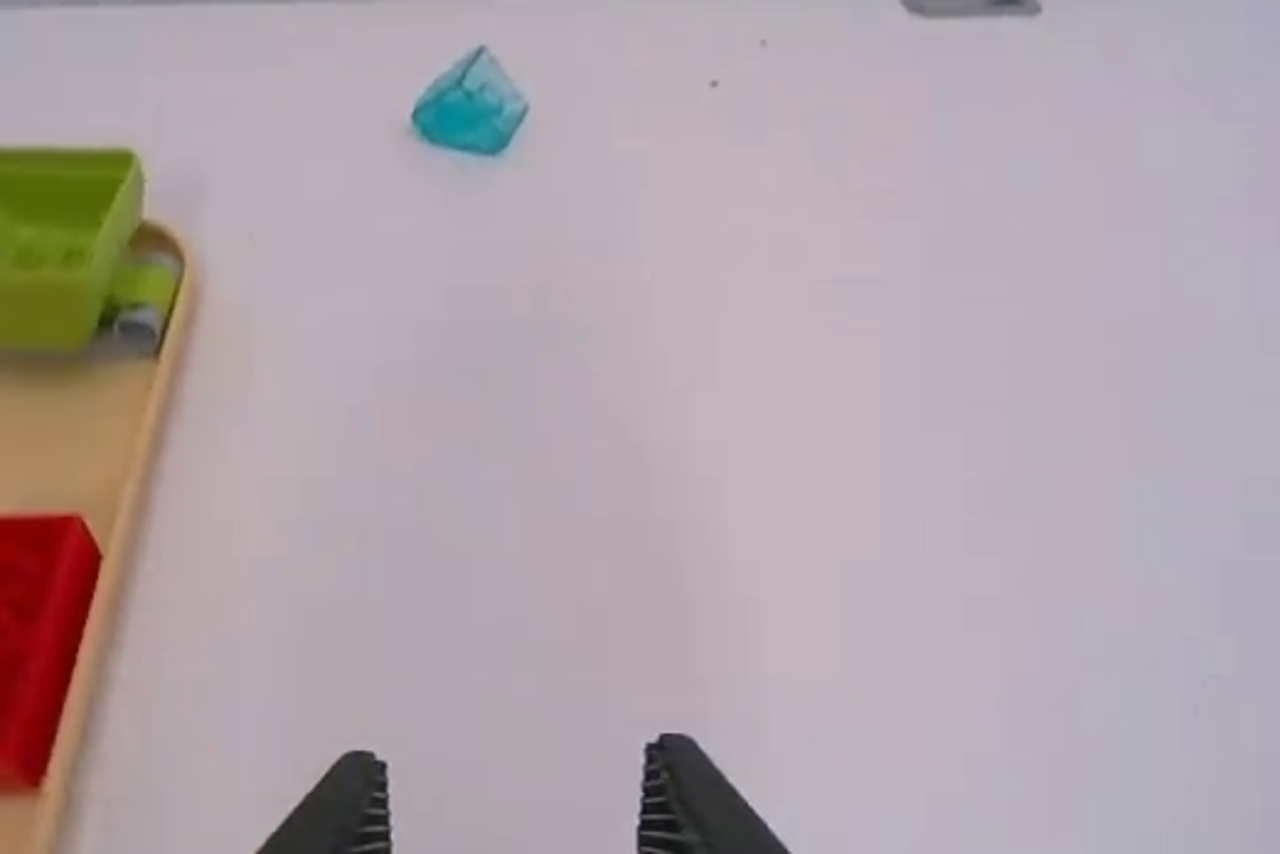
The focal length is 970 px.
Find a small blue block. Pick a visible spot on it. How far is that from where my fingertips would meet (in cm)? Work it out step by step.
Where the fingertips would meet: pixel (518, 796), depth: about 9.5 cm
Small blue block: pixel (473, 111), depth: about 38.4 cm
Ahead = object depth - fingertip depth = 38.4 - 9.5 = 28.9 cm
Right of the fingertips: about -1.6 cm
Down from the fingertips: about -16.9 cm
Straight-line distance = sqrt(ahead^2 + right^2 + down^2) = sqrt(28.9^2 + (-1.6)^2 + (-16.9)^2) = 33.5 cm
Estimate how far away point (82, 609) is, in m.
0.239
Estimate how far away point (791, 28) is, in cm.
45.5
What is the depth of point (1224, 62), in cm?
43.4
